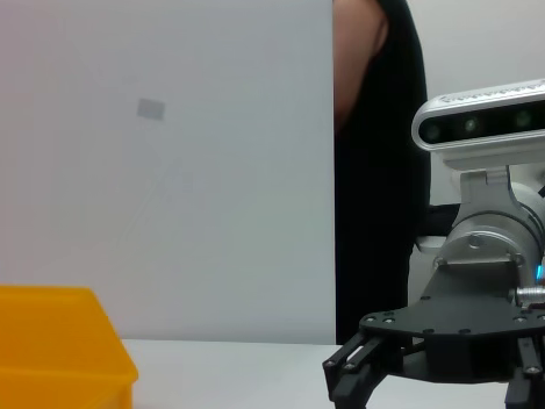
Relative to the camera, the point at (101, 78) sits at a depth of 80.5 cm.
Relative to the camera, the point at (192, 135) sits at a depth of 80.0 cm.
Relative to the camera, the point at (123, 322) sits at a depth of 82.7 cm.
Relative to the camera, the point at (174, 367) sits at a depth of 70.8 cm.
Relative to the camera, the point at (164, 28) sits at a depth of 79.3 cm.
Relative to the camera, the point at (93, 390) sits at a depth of 48.5 cm.
